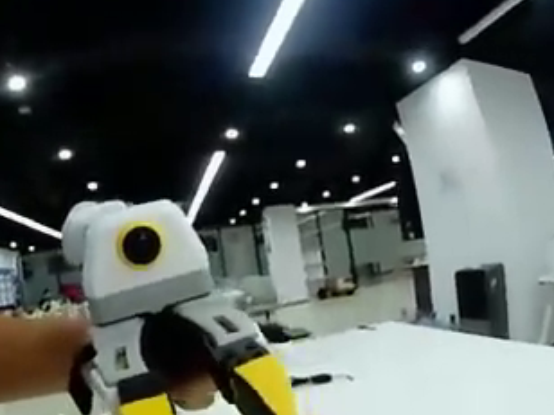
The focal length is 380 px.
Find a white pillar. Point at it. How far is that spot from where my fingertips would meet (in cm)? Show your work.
Where the fingertips would meet: at (272, 410), depth ≈ 12.8 cm
White pillar: at (281, 232), depth ≈ 586.1 cm
Forward = object depth - fingertip depth = 586.1 - 12.8 = 573.3 cm
Right of the fingertips ≈ 61.6 cm
Down from the fingertips ≈ -41.1 cm
Distance = √(forward² + right² + down²) = √(573.3² + 61.6² + (-41.1)²) = 578.1 cm
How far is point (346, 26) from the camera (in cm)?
233.1
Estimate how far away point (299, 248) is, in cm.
582.2
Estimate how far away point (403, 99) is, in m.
3.25
